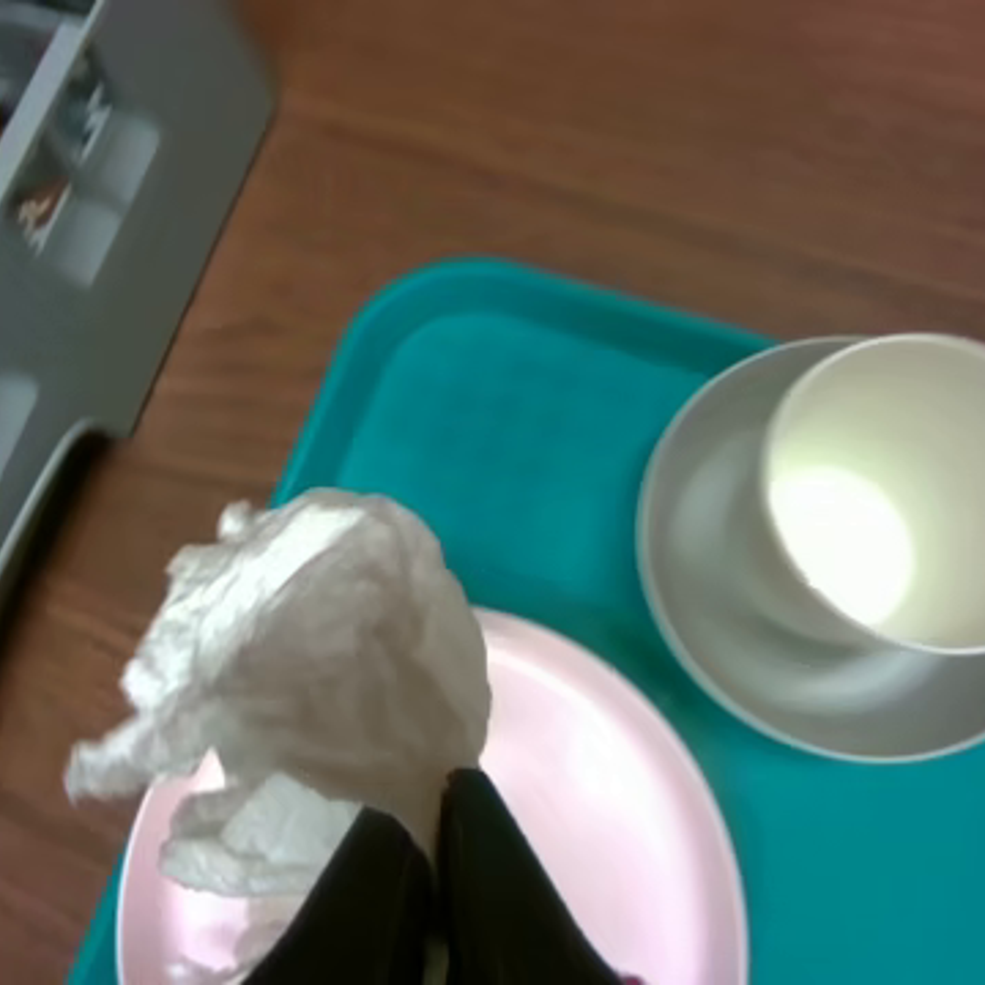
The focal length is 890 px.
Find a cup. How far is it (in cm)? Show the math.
Location: (928, 510)
Edge pixels: (913, 650), (945, 337)
Apparent size = √((945 − 913)² + (650 − 337)²) = 315 px
Real size ≈ 7.4 cm
Depth = focal length × real size / apparent size = 890 × 7.4 / 315 = 20.9 cm
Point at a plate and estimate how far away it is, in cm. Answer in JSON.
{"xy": [589, 764], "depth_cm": 27.4}
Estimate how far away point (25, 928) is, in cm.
29.7
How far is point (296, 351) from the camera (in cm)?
33.5
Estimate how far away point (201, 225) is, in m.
0.335
